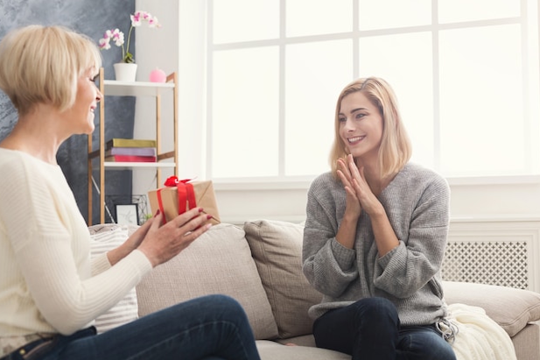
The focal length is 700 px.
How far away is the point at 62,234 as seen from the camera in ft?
4.72

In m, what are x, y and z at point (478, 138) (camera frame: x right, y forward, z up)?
(1.18, 3.94, 0.23)

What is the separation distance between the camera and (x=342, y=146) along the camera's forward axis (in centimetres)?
254

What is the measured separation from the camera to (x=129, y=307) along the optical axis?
216 cm

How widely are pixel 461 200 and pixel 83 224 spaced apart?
2.64 m

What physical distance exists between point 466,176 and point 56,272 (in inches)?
112

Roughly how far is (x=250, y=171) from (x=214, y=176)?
0.76ft

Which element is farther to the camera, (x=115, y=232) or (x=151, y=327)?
(x=115, y=232)

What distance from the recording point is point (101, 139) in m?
3.92

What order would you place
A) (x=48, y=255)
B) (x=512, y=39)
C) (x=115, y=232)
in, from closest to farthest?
(x=48, y=255) → (x=115, y=232) → (x=512, y=39)

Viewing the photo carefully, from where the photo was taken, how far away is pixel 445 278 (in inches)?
147

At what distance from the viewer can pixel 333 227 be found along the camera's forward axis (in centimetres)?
245

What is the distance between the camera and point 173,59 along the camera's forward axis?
4348 millimetres

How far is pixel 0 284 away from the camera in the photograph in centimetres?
145

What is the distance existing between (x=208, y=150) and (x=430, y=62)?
1457 millimetres

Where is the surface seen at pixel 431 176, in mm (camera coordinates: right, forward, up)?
(551, 2386, 12)

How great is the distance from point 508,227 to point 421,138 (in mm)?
752

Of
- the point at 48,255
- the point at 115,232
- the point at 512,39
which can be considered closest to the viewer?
the point at 48,255

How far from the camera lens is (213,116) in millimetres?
4438

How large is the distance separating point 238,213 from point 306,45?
1118 mm

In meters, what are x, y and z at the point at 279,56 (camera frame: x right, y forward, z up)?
(0.06, 4.34, 0.77)

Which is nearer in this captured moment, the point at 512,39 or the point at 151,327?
the point at 151,327

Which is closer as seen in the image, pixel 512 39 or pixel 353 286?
pixel 353 286
